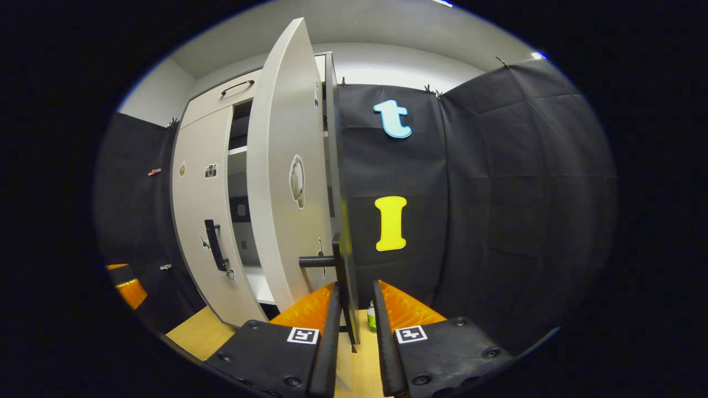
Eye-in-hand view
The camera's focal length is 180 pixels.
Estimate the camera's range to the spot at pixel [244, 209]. 70.7 centimetres
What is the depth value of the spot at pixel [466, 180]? 90.5 centimetres
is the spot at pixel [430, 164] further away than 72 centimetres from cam Yep
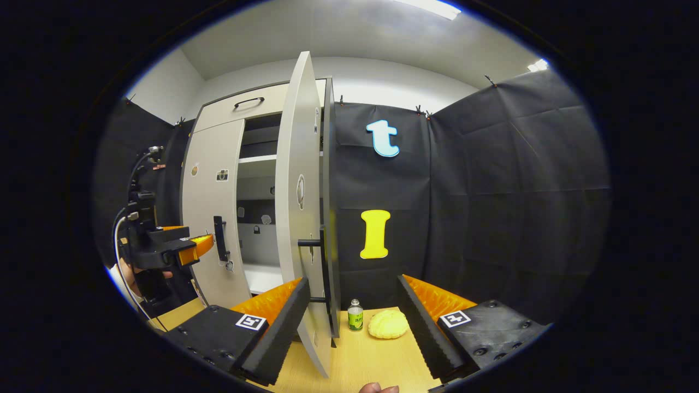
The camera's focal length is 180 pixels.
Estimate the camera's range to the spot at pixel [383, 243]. 109.6 centimetres
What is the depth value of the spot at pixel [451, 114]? 92.4 centimetres
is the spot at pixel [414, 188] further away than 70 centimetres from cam Yep
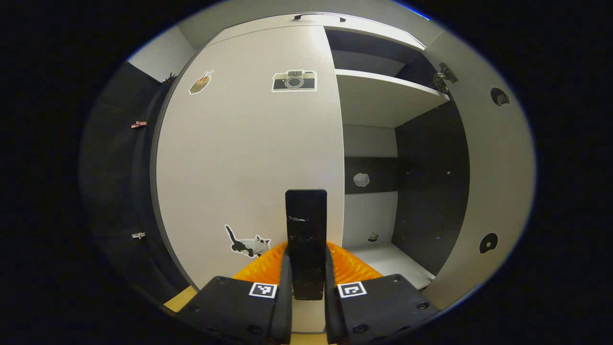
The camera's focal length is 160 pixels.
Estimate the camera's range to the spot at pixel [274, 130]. 13.7 centimetres
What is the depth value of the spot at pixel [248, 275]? 7.3 centimetres
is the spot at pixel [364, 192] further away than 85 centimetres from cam Nope
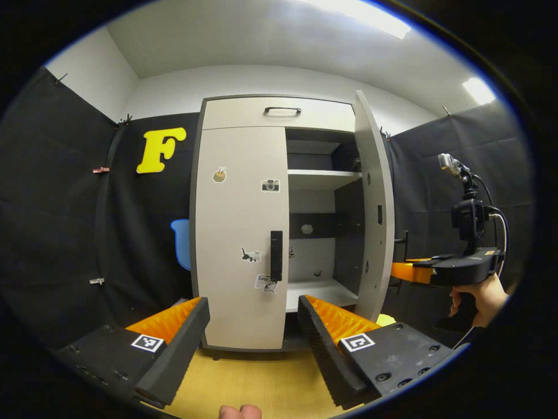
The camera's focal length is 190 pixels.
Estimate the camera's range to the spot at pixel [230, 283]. 44.2 centimetres
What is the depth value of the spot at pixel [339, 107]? 54.0 centimetres
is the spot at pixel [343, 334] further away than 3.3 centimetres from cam Yep
